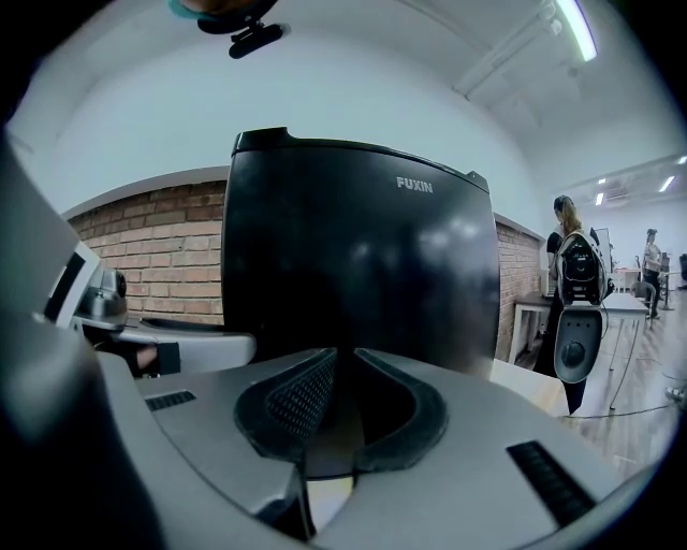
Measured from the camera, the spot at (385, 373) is 7.8 centimetres away.
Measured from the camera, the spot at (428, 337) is 17.5 centimetres away.
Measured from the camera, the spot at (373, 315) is 15.8 centimetres away.
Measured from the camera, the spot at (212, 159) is 39.6 centimetres away.
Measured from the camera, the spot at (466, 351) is 18.7 centimetres away.
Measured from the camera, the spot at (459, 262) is 19.1 centimetres away.
